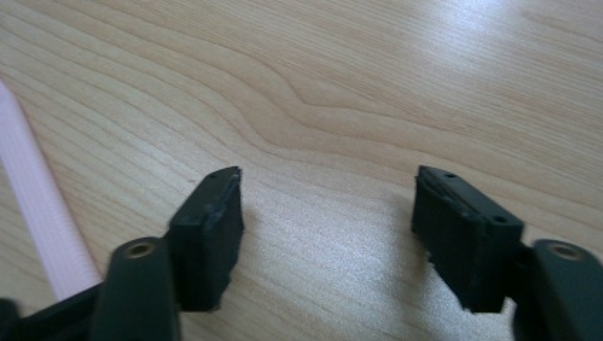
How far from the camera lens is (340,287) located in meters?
0.100

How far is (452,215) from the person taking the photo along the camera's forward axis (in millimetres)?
71

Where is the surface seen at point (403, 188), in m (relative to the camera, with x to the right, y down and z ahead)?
(0.038, 0.007, 0.116)

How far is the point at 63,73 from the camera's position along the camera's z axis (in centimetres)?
14.7

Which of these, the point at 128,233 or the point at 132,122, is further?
the point at 132,122

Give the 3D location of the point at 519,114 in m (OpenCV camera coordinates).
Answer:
(0.093, -0.024, 0.131)

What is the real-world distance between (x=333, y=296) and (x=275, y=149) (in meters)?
0.059

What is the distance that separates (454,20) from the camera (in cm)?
16.0

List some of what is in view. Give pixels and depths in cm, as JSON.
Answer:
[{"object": "pink toothbrush", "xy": [39, 213], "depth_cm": 11.3}]

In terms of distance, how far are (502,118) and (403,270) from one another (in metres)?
0.081

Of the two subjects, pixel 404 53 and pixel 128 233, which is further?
pixel 404 53

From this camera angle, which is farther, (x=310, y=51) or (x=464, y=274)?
(x=310, y=51)

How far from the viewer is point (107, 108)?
13.6cm

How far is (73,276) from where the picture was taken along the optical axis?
3.99 inches

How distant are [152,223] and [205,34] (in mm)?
100

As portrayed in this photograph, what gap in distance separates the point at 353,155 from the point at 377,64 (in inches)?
2.04

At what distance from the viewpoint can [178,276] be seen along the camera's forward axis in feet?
0.218

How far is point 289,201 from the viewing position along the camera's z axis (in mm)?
114
